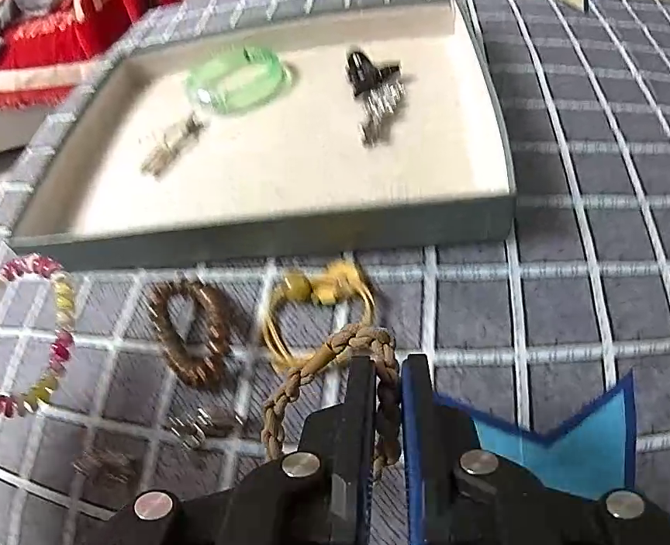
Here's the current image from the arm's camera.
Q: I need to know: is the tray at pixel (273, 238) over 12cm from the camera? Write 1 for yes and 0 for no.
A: 1
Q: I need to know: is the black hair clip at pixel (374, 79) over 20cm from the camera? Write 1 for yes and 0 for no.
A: 1
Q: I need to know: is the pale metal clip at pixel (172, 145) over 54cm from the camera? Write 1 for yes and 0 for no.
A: 0
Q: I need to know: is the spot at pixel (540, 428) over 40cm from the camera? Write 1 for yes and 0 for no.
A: 0
